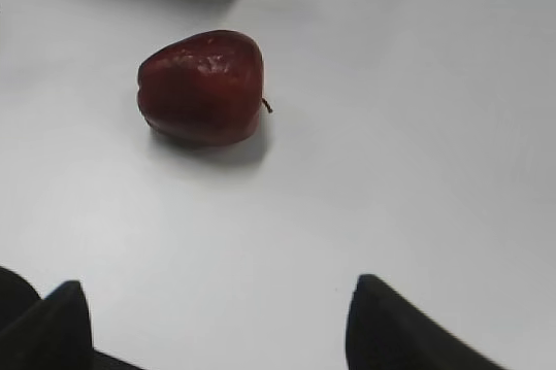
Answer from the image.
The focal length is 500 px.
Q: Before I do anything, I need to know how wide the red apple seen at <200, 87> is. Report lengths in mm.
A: 79
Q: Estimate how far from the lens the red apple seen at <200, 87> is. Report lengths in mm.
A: 295
